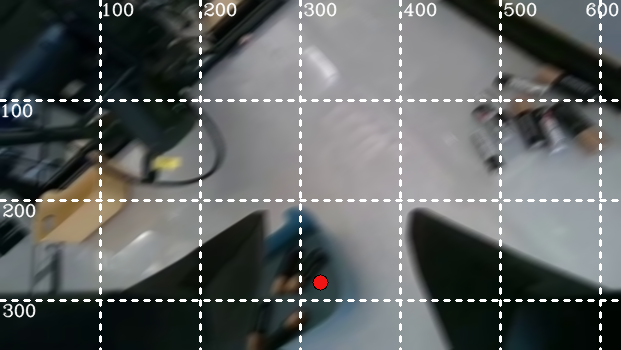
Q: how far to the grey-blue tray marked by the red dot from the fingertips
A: Right now, the grey-blue tray marked by the red dot is 22.4 centimeters from the gripper tips.
